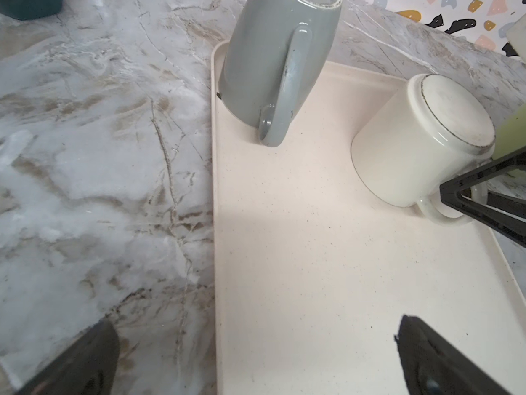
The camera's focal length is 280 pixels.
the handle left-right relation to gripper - Right.
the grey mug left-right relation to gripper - Right.
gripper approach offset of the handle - 15 cm.
